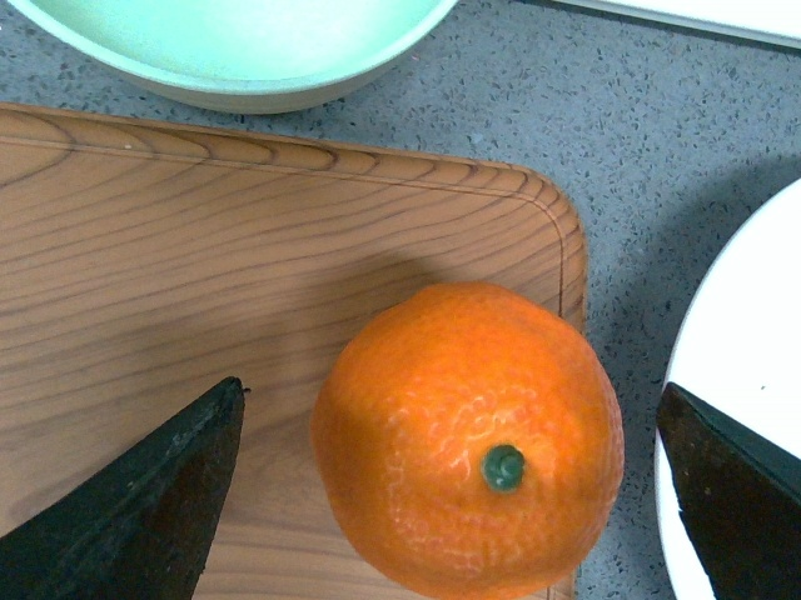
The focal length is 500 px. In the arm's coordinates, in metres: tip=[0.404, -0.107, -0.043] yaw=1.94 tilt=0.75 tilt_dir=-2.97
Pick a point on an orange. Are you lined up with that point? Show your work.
Orange: at (468, 434)
Where the gripper would land if it went straight down: (450, 398)
Error right in the image: about 0.002 m
Error up in the image: about -0.007 m
Image right, in the arm's axes = (cos(yaw), sin(yaw)) = (cos(1.94), sin(1.94)) = (-0.361, 0.933)
Image up, in the arm's axes = (-sin(yaw), cos(yaw)) = (-0.933, -0.361)
Move = error right * image right + error up * image up = 0.002 * (-0.361, 0.933) + (-0.007) * (-0.933, -0.361) = (0.006, 0.004) m
New position = tip + move = (0.404, -0.107) + (0.006, 0.004) = (0.410, -0.103) m
Length of the move = sqrt(0.006^2 + 0.004^2) = 0.007 m
Lined up (within 0.02 m)? 0.007 < 0.02, so yes
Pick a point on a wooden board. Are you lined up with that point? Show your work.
Wooden board: at (177, 259)
Where the gripper would land if it went straight down: (450, 398)
Error right in the image: about -0.069 m
Error up in the image: about 0.041 m
Image right, in the arm's axes = (cos(yaw), sin(yaw)) = (cos(1.94), sin(1.94)) = (-0.361, 0.933)
Image up, in the arm's axes = (-sin(yaw), cos(yaw)) = (-0.933, -0.361)
Move = error right * image right + error up * image up = -0.069 * (-0.361, 0.933) + 0.041 * (-0.933, -0.361) = (-0.013, -0.079) m
New position = tip + move = (0.404, -0.107) + (-0.013, -0.079) = (0.391, -0.186) m
Length of the move = sqrt((-0.013)^2 + (-0.079)^2) = 0.080 m
Lined up (within 0.02 m)? 0.080 >= 0.02, so no
